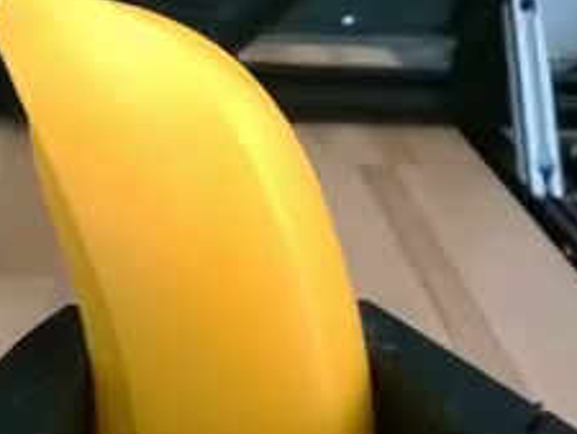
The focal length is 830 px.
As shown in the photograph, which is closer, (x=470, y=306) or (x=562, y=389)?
(x=562, y=389)

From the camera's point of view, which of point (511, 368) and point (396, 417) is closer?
point (396, 417)

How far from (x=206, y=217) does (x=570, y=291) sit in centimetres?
41.2

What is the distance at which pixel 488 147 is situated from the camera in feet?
1.982

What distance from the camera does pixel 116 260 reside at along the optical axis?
0.263 feet

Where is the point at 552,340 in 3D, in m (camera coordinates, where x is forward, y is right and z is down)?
(0.422, 0.122, 0.058)

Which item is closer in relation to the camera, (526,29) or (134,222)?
(134,222)

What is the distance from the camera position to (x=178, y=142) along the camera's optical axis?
0.269 feet

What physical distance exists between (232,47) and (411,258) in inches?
7.88

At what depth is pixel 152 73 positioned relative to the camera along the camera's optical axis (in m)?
0.085

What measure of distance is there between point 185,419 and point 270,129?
0.030m

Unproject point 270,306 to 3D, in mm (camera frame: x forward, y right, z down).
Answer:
(80, -2, 9)

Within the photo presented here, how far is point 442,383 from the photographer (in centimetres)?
8.6

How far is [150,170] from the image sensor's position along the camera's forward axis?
81mm

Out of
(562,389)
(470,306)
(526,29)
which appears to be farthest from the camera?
(526,29)

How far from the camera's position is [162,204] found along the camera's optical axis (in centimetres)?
8.1

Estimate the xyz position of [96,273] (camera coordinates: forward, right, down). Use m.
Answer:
(0.080, -0.019, 0.006)

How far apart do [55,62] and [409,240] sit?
0.410 m

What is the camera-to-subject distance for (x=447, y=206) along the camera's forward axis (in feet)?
1.738

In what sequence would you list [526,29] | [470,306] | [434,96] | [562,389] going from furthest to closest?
1. [434,96]
2. [526,29]
3. [470,306]
4. [562,389]

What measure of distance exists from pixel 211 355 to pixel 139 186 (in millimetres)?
18

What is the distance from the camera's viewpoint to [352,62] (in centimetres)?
68.9

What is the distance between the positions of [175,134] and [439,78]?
1.961 feet
